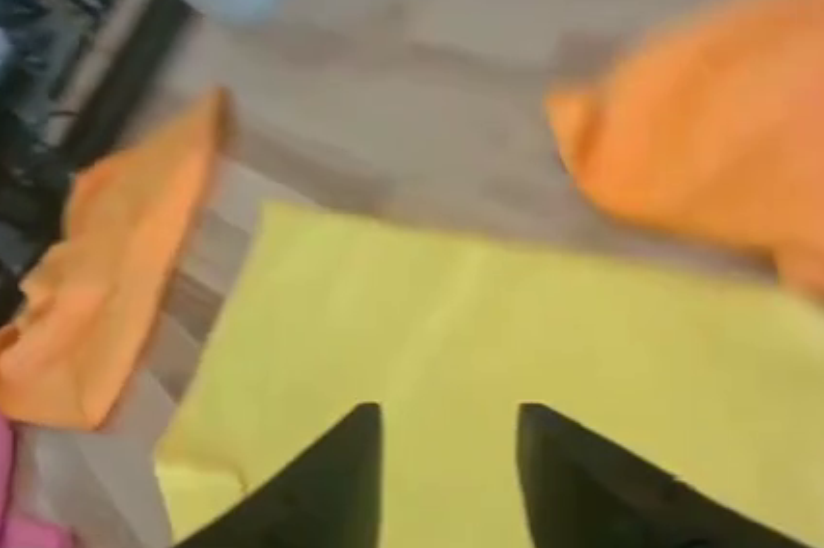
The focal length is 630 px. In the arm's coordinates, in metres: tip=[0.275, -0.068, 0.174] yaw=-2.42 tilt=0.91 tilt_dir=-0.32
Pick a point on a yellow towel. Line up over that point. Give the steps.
Yellow towel: at (440, 325)
Going straight down, the gripper lands at: (665, 511)
Gap right in the image ≈ -0.102 m
Gap up in the image ≈ 0.105 m
Image right, in the arm's axes = (cos(yaw), sin(yaw)) = (cos(-2.42), sin(-2.42)) = (-0.751, -0.661)
Image up, in the arm's axes = (-sin(yaw), cos(yaw)) = (0.661, -0.751)
Move = gap right × image right + gap up × image up = -0.102 × (-0.751, -0.661) + 0.105 × (0.661, -0.751) = (0.146, -0.011) m
Target = tip + move = (0.275, -0.068) + (0.146, -0.011) = (0.421, -0.079) m
Length of the move = √(0.146² + (-0.011)²) = 0.146 m
Lined up before moving (within 0.02 m)? 0.146 ≥ 0.02, so no
